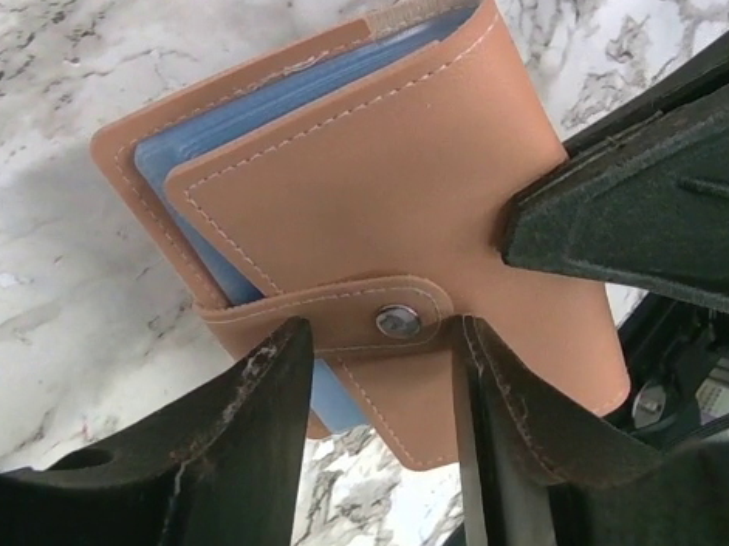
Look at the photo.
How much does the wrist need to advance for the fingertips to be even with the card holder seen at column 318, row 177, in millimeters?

6 mm or so.

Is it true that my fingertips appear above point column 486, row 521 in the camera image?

Yes.

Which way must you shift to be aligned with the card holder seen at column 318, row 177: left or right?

Easy: left.

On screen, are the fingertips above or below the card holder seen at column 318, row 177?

The fingertips appear below the card holder seen at column 318, row 177 in the photo.

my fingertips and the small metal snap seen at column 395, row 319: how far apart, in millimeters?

The fingertips are 9 mm from the small metal snap seen at column 395, row 319.

